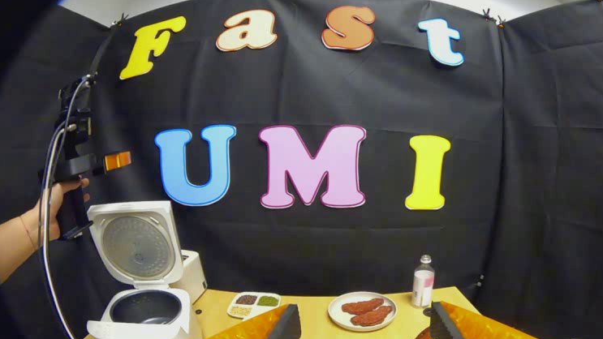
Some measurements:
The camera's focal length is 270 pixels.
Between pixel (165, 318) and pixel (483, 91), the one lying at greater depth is pixel (483, 91).
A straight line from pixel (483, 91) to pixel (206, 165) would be 115.3 centimetres long.
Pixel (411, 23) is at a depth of 88.6 centimetres.
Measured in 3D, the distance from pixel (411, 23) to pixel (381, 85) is 40.2 centimetres.
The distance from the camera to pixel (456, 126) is 86.2 centimetres.
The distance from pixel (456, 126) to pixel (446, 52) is 38.8 centimetres.
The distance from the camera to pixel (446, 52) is 87.5 centimetres.
